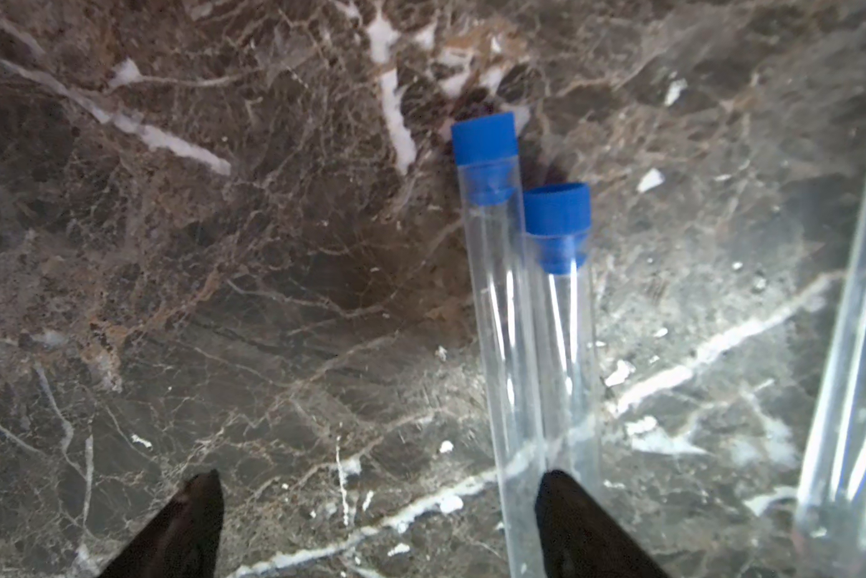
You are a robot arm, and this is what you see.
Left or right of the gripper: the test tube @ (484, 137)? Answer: right
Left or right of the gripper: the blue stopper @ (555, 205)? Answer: right
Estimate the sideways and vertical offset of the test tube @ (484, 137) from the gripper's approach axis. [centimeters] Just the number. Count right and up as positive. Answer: 2.7, 6.5
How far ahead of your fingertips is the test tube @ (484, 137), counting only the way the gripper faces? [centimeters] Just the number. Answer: 4.1
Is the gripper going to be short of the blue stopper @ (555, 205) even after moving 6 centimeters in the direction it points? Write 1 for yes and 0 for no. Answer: 0
